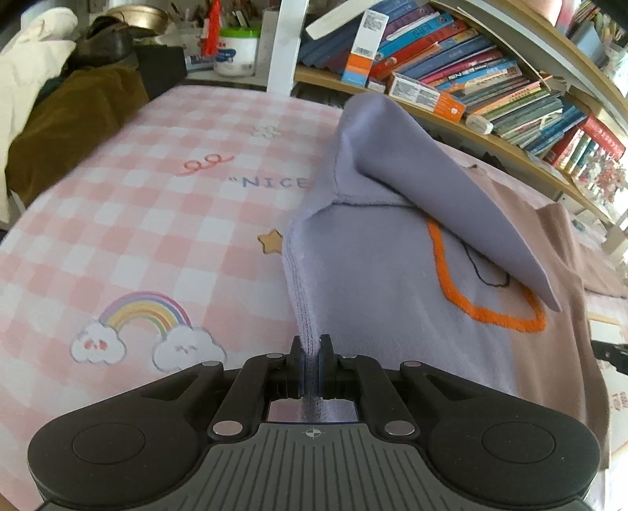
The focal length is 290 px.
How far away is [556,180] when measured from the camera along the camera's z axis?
0.467 m

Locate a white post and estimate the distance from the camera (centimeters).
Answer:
(281, 47), 36.6 centimeters

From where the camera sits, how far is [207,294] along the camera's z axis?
0.183 metres

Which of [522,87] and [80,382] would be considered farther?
[522,87]

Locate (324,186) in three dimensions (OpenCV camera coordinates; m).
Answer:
(0.008, -0.073, 0.248)

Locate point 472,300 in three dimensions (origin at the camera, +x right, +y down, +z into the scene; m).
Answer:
(0.127, 0.024, 0.210)

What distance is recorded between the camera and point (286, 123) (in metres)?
0.361

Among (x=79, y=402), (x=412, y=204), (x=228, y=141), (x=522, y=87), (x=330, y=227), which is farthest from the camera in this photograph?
(x=522, y=87)

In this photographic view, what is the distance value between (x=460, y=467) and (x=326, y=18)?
1.629 feet

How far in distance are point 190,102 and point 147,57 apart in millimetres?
142

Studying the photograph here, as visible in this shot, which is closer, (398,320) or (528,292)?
(398,320)

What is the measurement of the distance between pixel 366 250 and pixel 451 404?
0.161m

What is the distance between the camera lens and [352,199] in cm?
24.6

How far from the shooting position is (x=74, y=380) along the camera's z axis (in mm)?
124

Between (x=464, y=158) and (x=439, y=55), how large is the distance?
212mm

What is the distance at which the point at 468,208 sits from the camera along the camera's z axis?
231 millimetres

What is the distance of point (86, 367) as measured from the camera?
5.16 inches

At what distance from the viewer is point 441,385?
7.9cm
